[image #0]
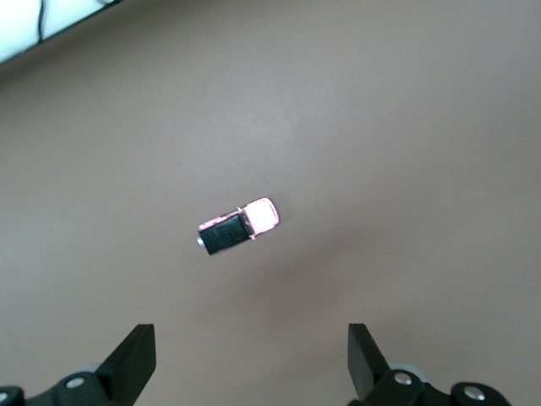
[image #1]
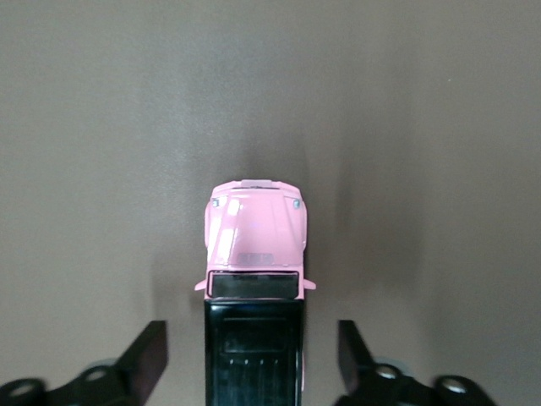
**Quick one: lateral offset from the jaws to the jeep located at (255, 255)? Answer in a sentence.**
Relative to the jaws, the side-to-side position of the jeep located at (255, 255) is 0.2 cm right.

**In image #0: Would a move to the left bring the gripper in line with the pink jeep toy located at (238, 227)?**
Yes.

